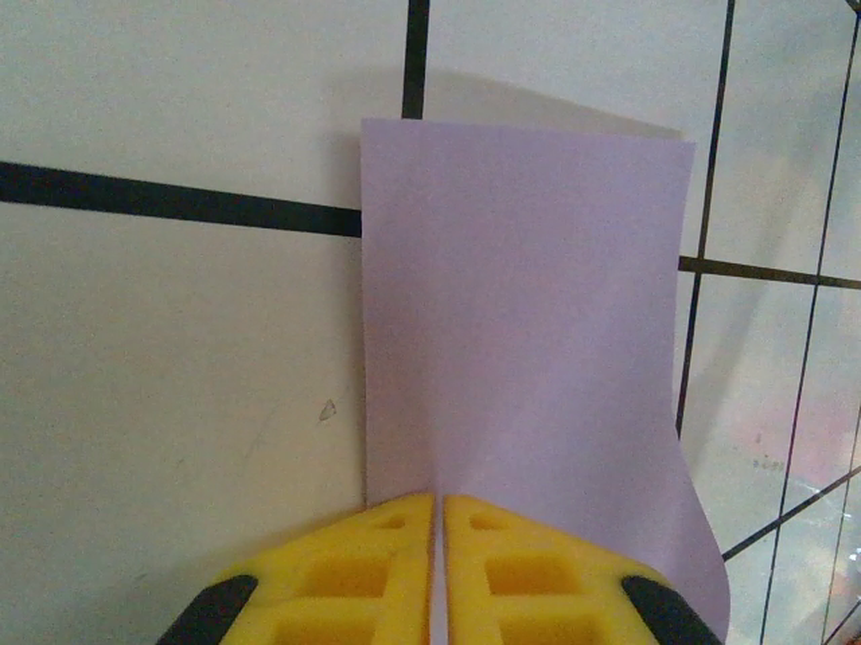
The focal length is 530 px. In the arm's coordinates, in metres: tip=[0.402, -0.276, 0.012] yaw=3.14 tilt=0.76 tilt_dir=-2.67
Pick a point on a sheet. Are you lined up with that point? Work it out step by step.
Sheet: at (525, 336)
Spot straight below the gripper: (429, 515)
Error right in the image ≈ 0.023 m
Error up in the image ≈ 0.030 m
Image right, in the arm's axes = (cos(yaw), sin(yaw)) = (cos(3.14), sin(3.14)) = (-1.000, 0.002)
Image up, in the arm's axes = (-sin(yaw), cos(yaw)) = (-0.002, -1.000)
Move = error right × image right + error up × image up = 0.023 × (-1.000, 0.002) + 0.030 × (-0.002, -1.000) = (-0.023, -0.030) m
Target = tip + move = (0.402, -0.276) + (-0.023, -0.030) = (0.379, -0.306) m
Length of the move = √((-0.023)² + (-0.030)²) = 0.038 m
Lined up (within 0.02 m)? 0.038 ≥ 0.02, so no
